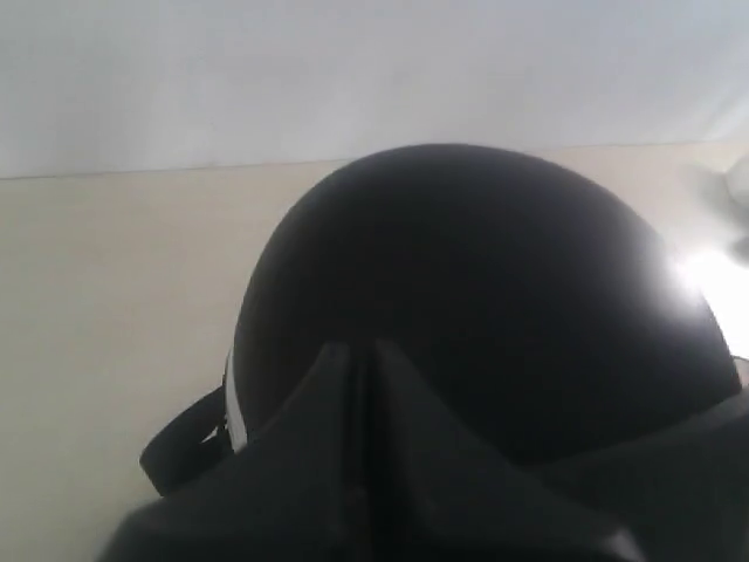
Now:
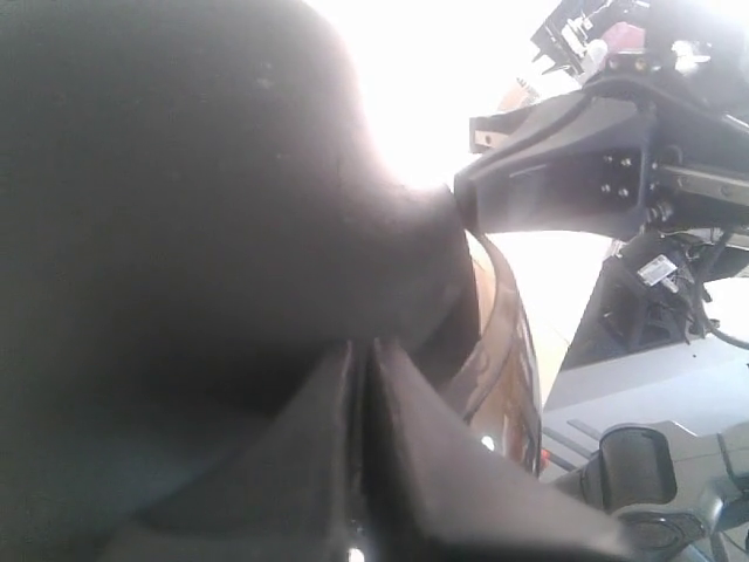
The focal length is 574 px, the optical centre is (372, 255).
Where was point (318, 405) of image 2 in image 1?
on the gripper
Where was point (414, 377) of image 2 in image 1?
moved
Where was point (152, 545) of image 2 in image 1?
on the gripper
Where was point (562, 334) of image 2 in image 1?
out of view
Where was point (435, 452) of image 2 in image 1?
moved
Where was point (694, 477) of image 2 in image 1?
out of view
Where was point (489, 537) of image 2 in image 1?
on the gripper
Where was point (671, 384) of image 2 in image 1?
out of view
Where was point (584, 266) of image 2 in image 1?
out of view
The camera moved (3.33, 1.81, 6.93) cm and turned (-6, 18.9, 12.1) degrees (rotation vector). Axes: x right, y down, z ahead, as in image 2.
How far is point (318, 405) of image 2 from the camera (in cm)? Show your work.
In image 1: it moves with the camera, so can't triangulate
Estimated depth ≈ 8.8 cm
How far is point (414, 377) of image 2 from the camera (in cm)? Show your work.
In image 1: it moved, so can't triangulate
Estimated depth ≈ 10.0 cm
